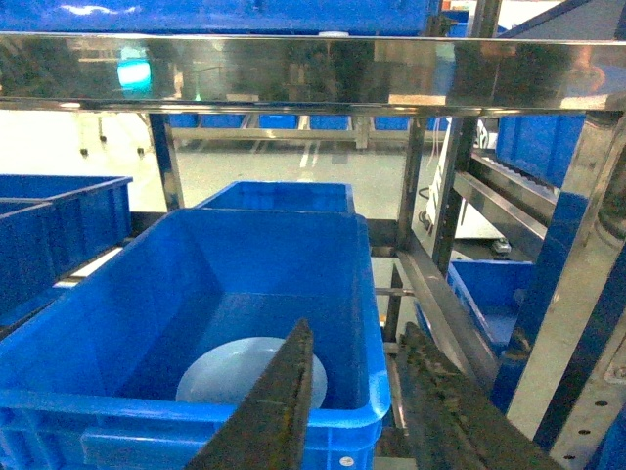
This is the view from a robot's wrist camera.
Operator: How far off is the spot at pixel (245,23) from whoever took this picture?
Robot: Around 29.1 cm
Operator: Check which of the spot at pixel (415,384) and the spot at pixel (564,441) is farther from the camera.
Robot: The spot at pixel (564,441)
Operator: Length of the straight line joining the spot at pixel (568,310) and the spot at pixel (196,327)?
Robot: Around 52.3 cm
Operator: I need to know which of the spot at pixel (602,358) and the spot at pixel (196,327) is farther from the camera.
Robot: The spot at pixel (196,327)
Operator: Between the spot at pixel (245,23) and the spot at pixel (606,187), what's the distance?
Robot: Around 29.2 cm
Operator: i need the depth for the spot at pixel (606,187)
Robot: Around 28.6 cm
